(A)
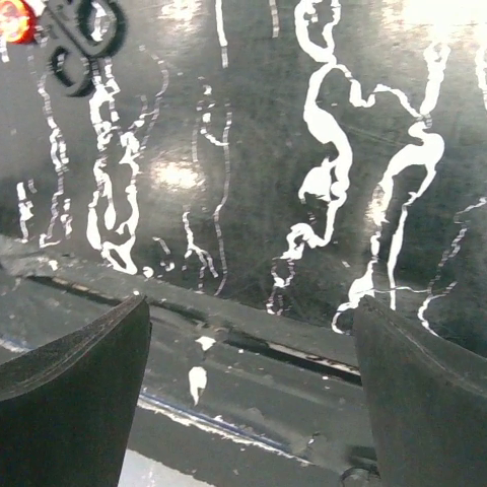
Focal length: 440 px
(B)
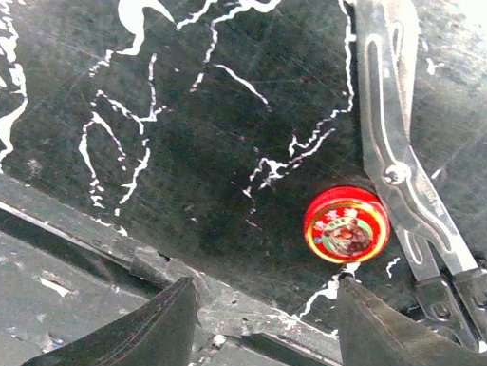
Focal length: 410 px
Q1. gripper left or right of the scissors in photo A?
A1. right

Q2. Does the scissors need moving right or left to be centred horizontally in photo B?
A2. left

